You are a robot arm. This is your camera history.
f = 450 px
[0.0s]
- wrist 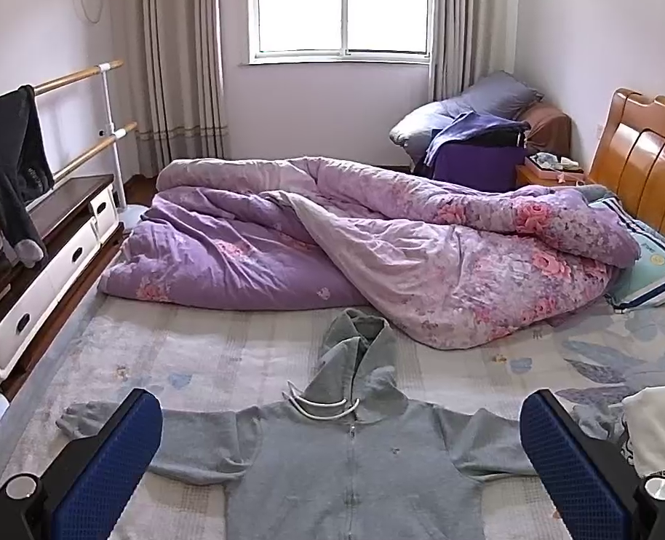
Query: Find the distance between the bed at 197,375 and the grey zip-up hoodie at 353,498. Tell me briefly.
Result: Best guess: 0.47 meters.
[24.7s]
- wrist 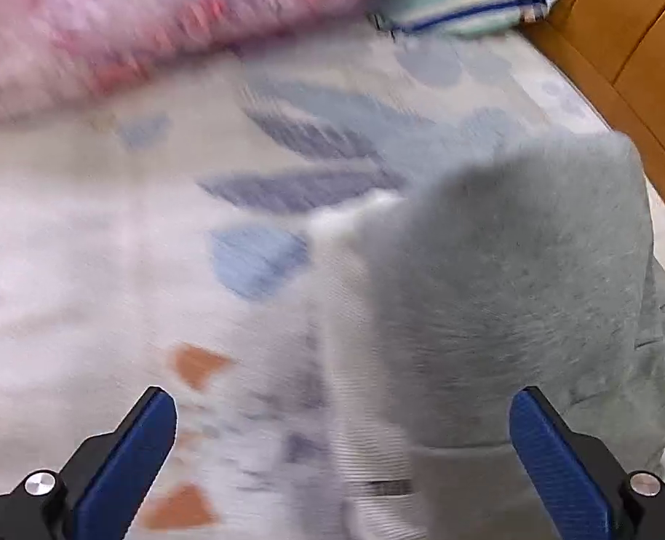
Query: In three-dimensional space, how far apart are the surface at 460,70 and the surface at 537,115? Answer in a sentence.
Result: That's roughly 0.15 meters.
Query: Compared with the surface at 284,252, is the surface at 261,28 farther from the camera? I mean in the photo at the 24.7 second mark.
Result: yes
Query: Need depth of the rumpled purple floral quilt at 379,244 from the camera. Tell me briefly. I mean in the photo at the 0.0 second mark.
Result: 1.21 meters or so.
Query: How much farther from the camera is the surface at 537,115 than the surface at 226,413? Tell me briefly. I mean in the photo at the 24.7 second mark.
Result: By about 0.32 meters.
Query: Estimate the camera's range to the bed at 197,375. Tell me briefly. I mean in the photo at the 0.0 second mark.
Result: 0.97 meters, roughly.
